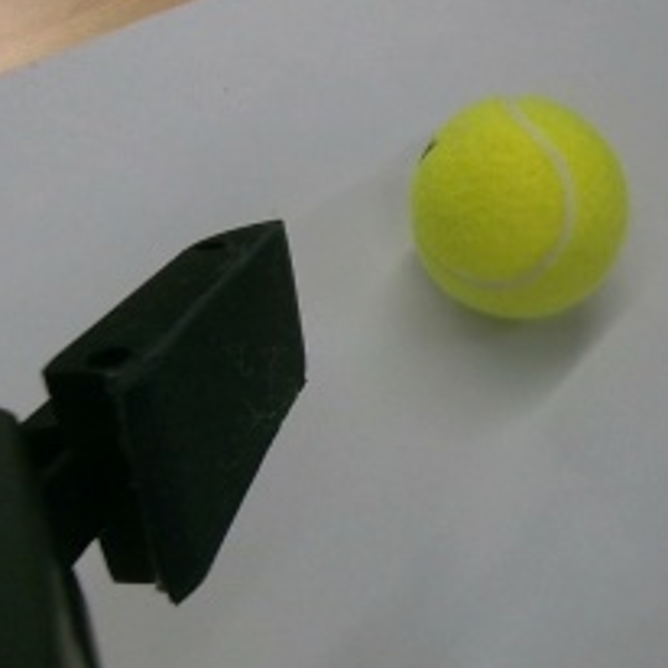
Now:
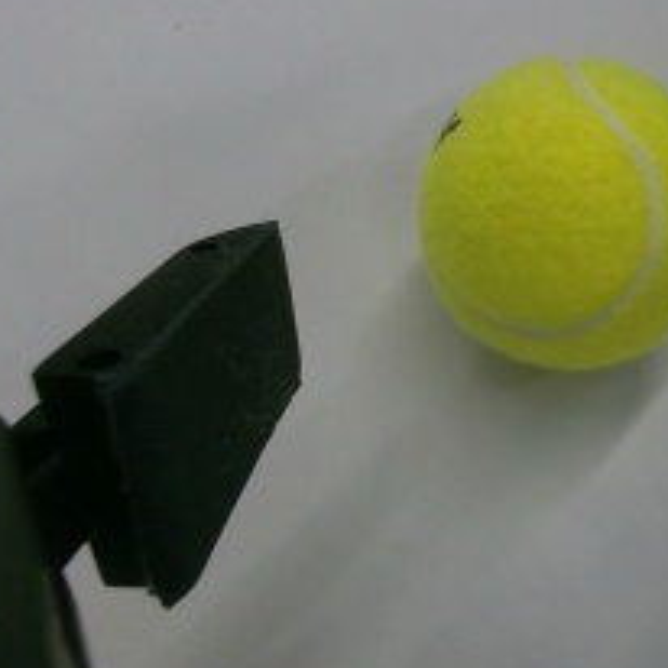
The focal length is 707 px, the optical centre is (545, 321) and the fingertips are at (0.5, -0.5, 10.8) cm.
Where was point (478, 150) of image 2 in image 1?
[447, 160]
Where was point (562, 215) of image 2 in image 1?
[504, 198]
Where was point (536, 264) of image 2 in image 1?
[489, 233]
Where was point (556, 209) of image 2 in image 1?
[500, 195]
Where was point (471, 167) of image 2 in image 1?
[443, 171]
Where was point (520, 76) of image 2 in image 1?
[475, 109]
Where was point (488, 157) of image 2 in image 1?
[454, 164]
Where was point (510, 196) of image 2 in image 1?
[469, 188]
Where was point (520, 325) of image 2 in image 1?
[482, 280]
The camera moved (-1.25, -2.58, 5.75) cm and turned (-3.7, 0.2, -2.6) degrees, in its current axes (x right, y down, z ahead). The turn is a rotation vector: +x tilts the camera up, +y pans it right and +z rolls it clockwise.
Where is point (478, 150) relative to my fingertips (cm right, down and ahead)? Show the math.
Same point in image 1: (447, 160)
Lens distortion: small
Corrected for the turn = (447, 160) rotated by (3.7, -0.2, 2.6) degrees = (451, 107)
Parallax in y = 107 - 150 = -43 px
Pixels from centre = 107 - 321 = -214 px
Depth = (focal length * move down - pixels from centre * move ahead) / parallax = (707 * (-2.58) - (-214) * 5.75) / (-43) = (-1824.06 - (-1230.5)) / (-43) = -593.56 / (-43) = 13.8 cm
Right of the camera = (x - centre x) * depth / focal length = (478 - 545) * 13.8 / 707 = -1.3 cm
Down from the camera = (y - centre y) * depth / focal length = (150 - 321) * 13.8 / 707 = -3.3 cm
From the fingertips = (right, down, depth) - fingertips = (-1.3, -3.3, 13.8) - (0.5, -0.5, 10.8) = (-1.8, -2.8, 3.0) cm
Between the fingers? no
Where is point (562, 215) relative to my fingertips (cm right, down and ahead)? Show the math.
Same point in image 1: (504, 198)
Lens distortion: small
Corrected for the turn = (504, 198) rotated by (3.7, -0.2, 2.6) degrees = (508, 149)
Parallax in y = 149 - 215 = -66 px
Pixels from centre = 149 - 321 = -172 px
Depth = (focal length * move down - pixels from centre * move ahead) / parallax = (707 * (-2.58) - (-172) * 5.75) / (-66) = (-1824.06 - (-989)) / (-66) = -835.06 / (-66) = 12.7 cm
Right of the camera = (x - centre x) * depth / focal length = (562 - 545) * 12.7 / 707 = 0.3 cm
Down from the camera = (y - centre y) * depth / focal length = (215 - 321) * 12.7 / 707 = -1.9 cm
From the fingertips = (right, down, depth) - fingertips = (0.3, -1.9, 12.7) - (0.5, -0.5, 10.8) = (-0.2, -1.4, 1.9) cm
Between the fingers? no
